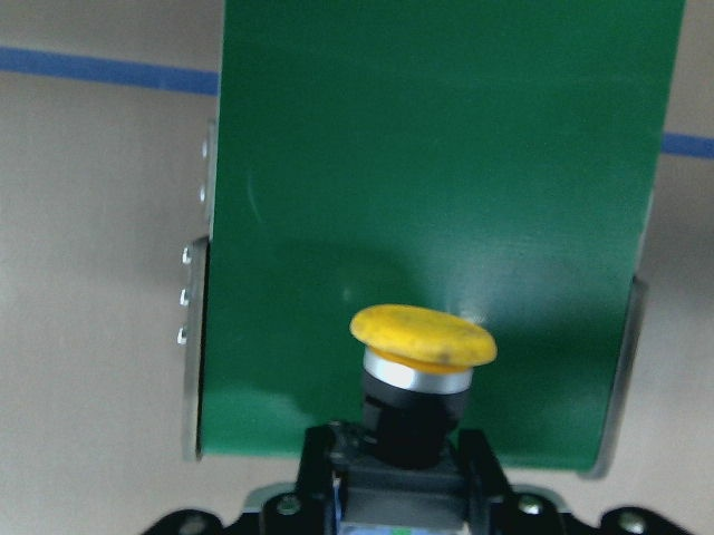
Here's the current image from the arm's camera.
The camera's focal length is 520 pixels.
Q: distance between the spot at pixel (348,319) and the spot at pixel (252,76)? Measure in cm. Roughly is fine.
9
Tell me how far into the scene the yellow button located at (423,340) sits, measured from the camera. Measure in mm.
142
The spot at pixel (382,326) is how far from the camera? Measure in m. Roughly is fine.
0.15
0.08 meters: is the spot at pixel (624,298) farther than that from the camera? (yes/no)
Yes
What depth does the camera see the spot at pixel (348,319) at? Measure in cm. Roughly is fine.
18
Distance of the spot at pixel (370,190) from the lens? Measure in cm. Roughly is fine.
18
